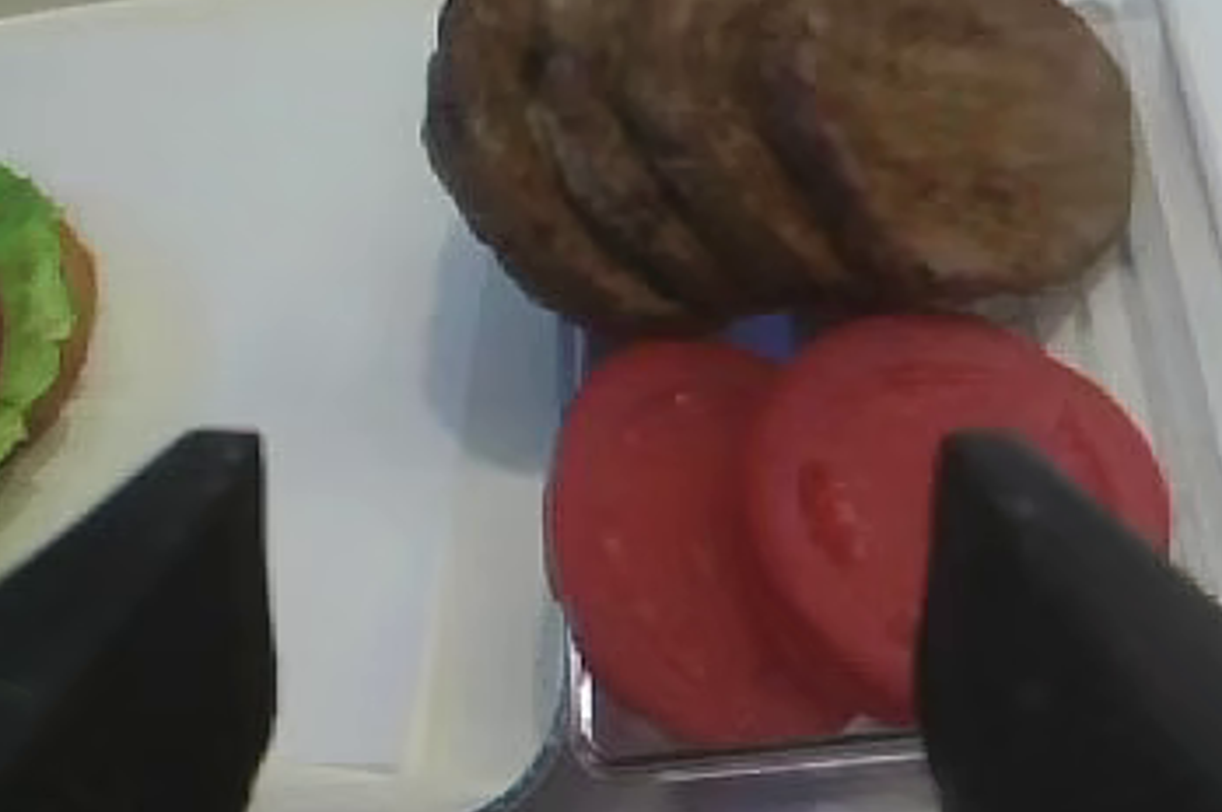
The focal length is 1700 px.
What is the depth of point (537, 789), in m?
0.338
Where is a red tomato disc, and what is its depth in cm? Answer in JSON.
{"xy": [642, 502], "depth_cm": 32.9}
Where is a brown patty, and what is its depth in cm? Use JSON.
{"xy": [947, 117], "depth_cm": 36.2}
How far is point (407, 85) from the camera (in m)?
0.461
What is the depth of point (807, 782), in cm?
34.2
